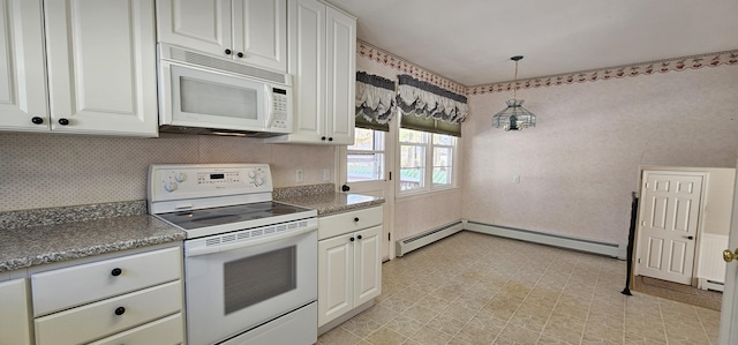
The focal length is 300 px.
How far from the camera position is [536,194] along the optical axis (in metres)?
4.27

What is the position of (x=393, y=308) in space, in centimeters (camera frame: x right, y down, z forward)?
(20, 110, 247)

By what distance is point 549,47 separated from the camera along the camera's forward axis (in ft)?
9.88

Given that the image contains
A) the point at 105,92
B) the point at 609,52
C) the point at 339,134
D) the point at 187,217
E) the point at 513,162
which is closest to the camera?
the point at 105,92

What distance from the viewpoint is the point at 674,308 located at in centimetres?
251

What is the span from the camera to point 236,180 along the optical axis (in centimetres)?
203

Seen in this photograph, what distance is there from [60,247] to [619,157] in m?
4.88

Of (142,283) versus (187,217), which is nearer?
(142,283)

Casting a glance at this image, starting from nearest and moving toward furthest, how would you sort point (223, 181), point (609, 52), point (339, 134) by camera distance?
point (223, 181), point (339, 134), point (609, 52)

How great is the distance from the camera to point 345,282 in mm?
2152

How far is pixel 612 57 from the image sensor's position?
324cm

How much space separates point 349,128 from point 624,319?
2595 mm

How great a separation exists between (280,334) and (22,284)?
1.14 meters

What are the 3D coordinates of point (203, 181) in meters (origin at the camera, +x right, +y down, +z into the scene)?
(-1.02, 0.06, 1.88)

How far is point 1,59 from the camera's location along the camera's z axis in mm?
1146

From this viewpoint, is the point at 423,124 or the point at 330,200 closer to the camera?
the point at 330,200

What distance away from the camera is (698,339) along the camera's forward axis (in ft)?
6.86

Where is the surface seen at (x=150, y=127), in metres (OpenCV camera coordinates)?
(-1.07, -0.22, 1.50)

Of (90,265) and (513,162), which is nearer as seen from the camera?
(90,265)

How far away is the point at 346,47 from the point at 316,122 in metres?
0.66

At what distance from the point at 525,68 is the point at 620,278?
2521 millimetres

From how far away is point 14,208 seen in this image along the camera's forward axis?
4.64ft

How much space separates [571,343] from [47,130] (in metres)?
3.08
